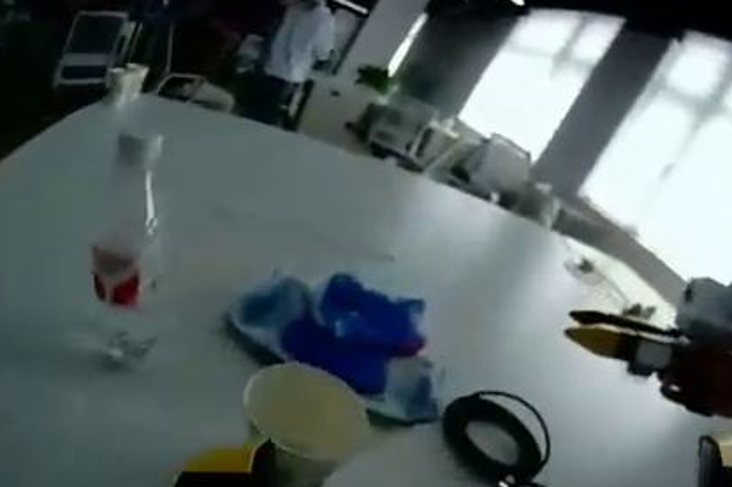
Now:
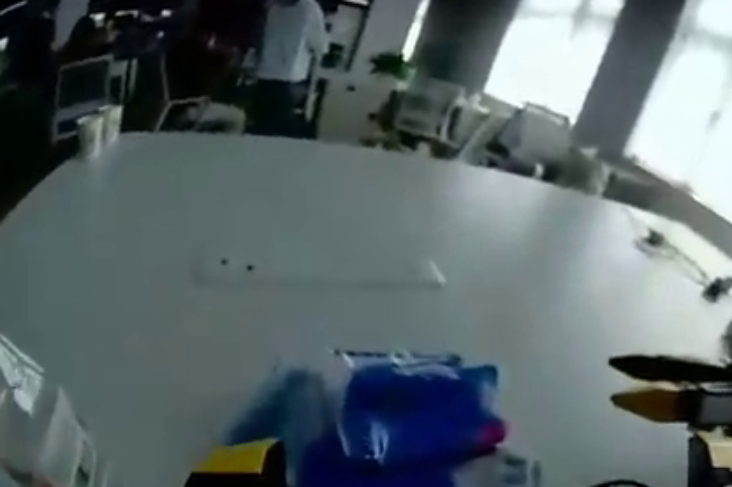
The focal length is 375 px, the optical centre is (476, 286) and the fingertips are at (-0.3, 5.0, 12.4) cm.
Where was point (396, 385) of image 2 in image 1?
[357, 294]
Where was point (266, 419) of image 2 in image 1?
[259, 305]
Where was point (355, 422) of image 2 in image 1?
[328, 310]
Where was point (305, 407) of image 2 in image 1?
[289, 301]
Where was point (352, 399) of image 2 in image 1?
[328, 295]
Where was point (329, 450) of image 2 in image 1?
[305, 326]
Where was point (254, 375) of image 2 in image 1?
[251, 278]
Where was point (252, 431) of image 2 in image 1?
[248, 313]
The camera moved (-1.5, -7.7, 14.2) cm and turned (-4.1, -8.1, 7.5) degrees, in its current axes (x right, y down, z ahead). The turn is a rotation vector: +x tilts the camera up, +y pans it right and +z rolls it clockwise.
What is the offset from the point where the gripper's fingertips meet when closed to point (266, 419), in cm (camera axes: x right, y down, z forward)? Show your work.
Match in image 1: (259, 305)
Lens distortion: too large to triangulate
Estimated depth ≈ 21.1 cm
Right of the camera ≈ -14.1 cm
Down from the camera ≈ 8.9 cm
Offset = (right, down, depth) − fingertips = (-14.1, 8.9, 21.1) − (-0.3, 5.0, 12.4) = (-13.8, 3.9, 8.7) cm
Would closing now pinch that exact spot? no
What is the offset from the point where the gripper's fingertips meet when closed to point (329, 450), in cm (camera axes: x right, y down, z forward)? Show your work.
Match in image 1: (305, 326)
Lens distortion: too large to triangulate
Estimated depth ≈ 21.8 cm
Right of the camera ≈ -9.7 cm
Down from the camera ≈ 10.9 cm
Offset = (right, down, depth) − fingertips = (-9.7, 10.9, 21.8) − (-0.3, 5.0, 12.4) = (-9.4, 5.9, 9.4) cm
Would closing now pinch that exact spot? no
